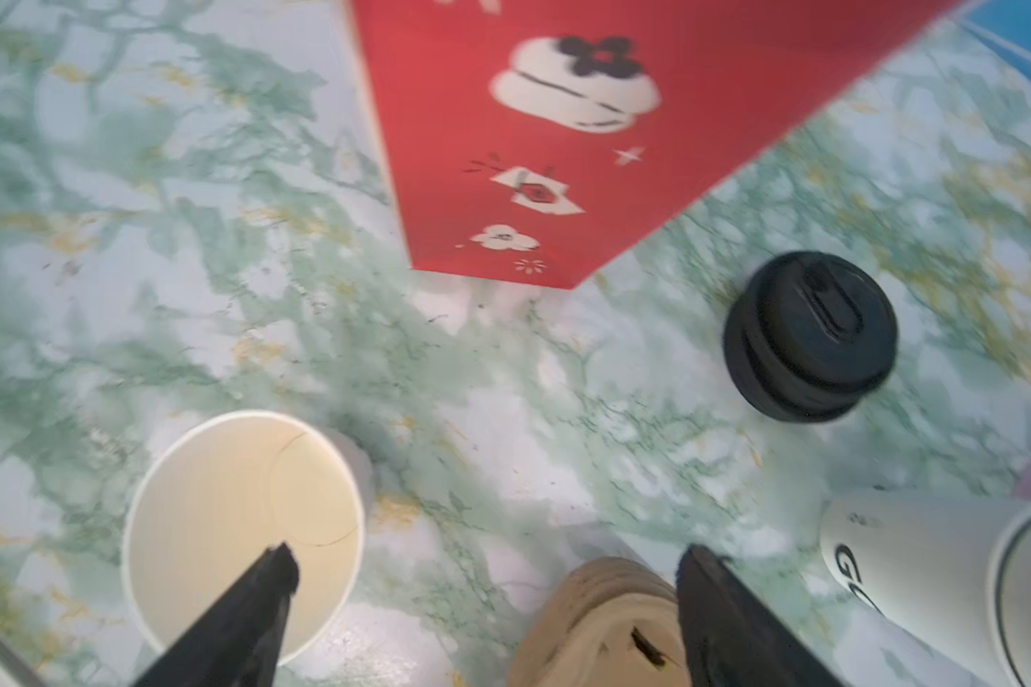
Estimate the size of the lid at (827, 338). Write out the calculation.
Real span ≈ 7.5 cm
Edges: (827, 253), (827, 390)
Apparent span = 390 − 253 = 137 px
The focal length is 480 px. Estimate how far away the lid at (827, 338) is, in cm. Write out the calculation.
Depth = focal length × real span ÷ apparent span = 480 × 7.5 ÷ 137 = 26.3 cm
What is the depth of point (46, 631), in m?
0.265
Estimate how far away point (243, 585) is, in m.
0.076
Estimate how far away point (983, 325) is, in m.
0.331
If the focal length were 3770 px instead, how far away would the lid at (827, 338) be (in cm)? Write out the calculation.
Depth = focal length × real span ÷ apparent span = 3770 × 7.5 ÷ 137 = 206.4 cm
